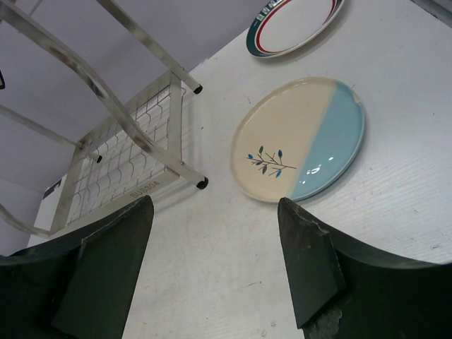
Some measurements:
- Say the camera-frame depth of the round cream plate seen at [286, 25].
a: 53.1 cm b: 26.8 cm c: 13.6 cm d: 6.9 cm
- a: 53.1 cm
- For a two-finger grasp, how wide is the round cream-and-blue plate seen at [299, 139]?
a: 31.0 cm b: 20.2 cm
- b: 20.2 cm
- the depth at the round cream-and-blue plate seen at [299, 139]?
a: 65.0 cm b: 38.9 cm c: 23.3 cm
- b: 38.9 cm
